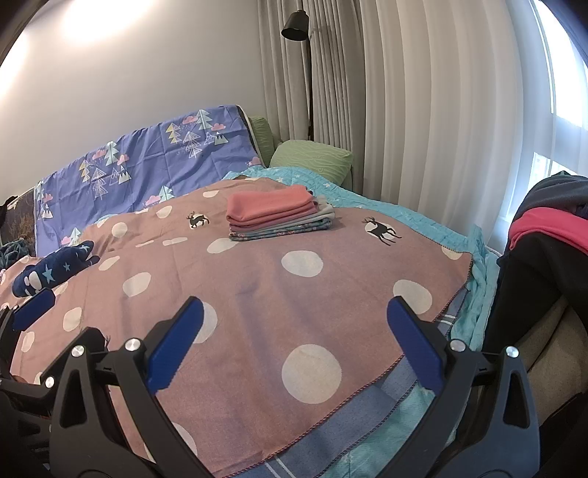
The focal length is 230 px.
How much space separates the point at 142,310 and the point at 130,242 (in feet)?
1.546

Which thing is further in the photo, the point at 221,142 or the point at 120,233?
the point at 221,142

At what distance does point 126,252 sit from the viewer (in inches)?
18.07

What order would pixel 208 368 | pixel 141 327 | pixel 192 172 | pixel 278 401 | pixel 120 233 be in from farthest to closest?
pixel 192 172
pixel 120 233
pixel 141 327
pixel 208 368
pixel 278 401

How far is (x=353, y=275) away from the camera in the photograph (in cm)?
34.4

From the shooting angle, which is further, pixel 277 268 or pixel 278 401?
pixel 277 268

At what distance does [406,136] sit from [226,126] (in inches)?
38.34

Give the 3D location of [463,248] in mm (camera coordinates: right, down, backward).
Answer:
(359, 36, -378)

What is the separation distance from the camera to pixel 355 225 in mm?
486

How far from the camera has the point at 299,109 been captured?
121.9 centimetres

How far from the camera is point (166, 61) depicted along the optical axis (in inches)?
37.63

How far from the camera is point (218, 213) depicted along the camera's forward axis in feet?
2.337

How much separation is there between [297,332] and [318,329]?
1.02 inches

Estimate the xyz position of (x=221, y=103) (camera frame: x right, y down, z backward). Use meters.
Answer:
(-0.498, -0.875, -1.297)

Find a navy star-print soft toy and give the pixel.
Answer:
(52, 272)

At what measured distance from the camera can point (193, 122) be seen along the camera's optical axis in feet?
3.629

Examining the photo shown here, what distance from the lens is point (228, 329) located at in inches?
10.48

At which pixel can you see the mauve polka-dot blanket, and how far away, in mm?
[257,286], 327 mm

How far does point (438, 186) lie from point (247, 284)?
0.785 metres
